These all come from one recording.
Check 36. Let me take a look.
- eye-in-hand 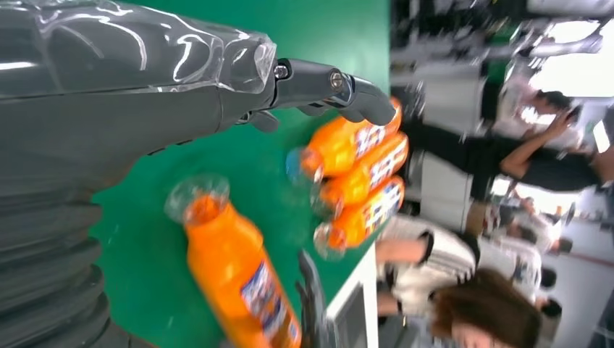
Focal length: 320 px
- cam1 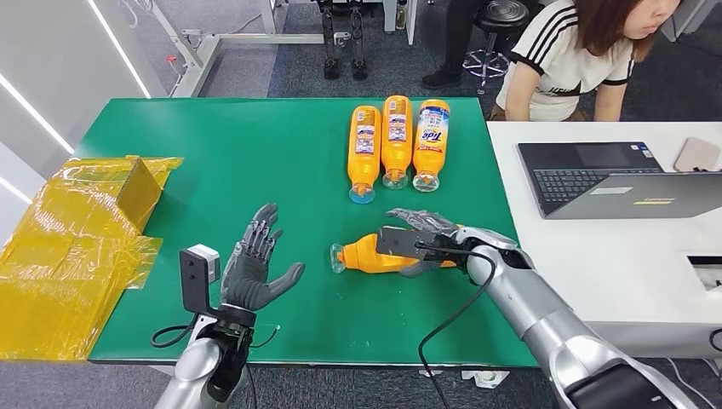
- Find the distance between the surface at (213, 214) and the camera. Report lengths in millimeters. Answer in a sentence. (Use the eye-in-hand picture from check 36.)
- I'd estimate 285 mm.
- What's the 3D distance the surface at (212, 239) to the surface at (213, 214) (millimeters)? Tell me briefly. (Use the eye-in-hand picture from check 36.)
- Estimated: 23 mm.
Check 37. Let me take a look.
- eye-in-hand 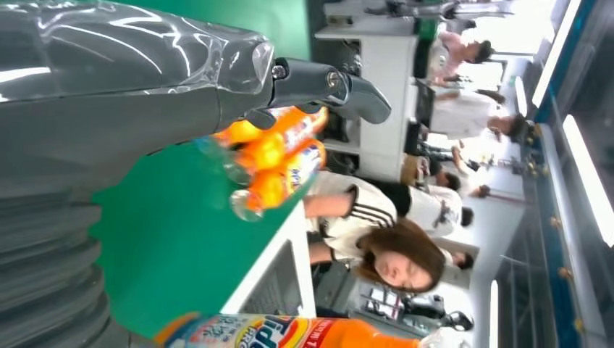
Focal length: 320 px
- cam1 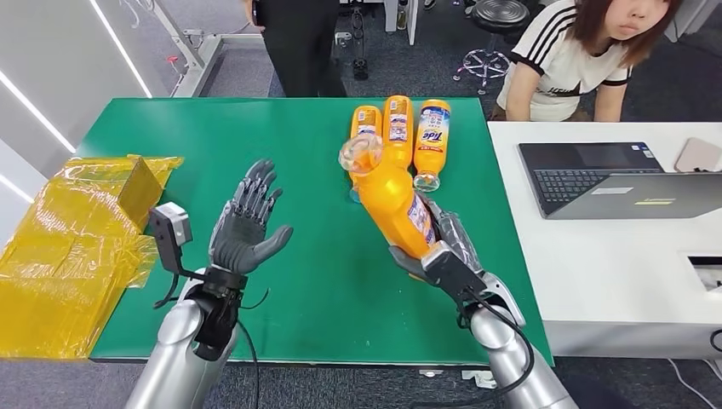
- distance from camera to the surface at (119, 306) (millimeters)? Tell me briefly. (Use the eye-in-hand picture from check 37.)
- Roughly 376 mm.
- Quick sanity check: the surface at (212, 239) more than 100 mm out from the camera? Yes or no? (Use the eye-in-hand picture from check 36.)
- yes
